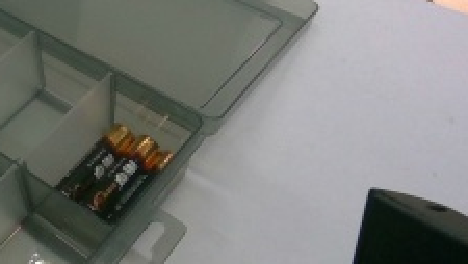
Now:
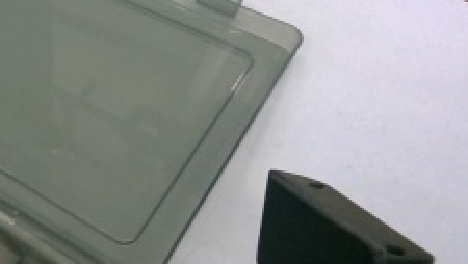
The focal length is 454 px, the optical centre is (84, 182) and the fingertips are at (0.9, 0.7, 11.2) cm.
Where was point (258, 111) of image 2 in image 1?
[285, 53]
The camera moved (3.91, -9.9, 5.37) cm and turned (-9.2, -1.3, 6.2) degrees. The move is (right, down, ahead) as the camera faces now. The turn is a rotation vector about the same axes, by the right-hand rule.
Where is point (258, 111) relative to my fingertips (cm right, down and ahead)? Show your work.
Same point in image 1: (285, 53)
Lens distortion: small
Corrected for the turn = (285, 53) rotated by (9.2, 1.3, -6.2) degrees = (291, -56)
Parallax in y = -56 − 111 = -167 px
Pixels from centre = -56 − 182 = -238 px
Depth = (focal length × move down − pixels from centre × move ahead) / parallax = (454 × (-9.9) − (-238) × 5.37) / (-167) = (-4494.6 − (-1278.06)) / (-167) = -3216.54 / (-167) = 19.3 cm
Right of the camera = (x − centre x) × depth / focal length = (258 − 84) × 19.3 / 454 = 7.4 cm
Down from the camera = (y − centre y) × depth / focal length = (111 − 182) × 19.3 / 454 = -3.0 cm
From the fingertips = (right, down, depth) − fingertips = (7.4, -3.0, 19.3) − (0.9, 0.7, 11.2) = (6.5, -3.7, 8.1) cm
Would the fingertips close on that exact spot? no
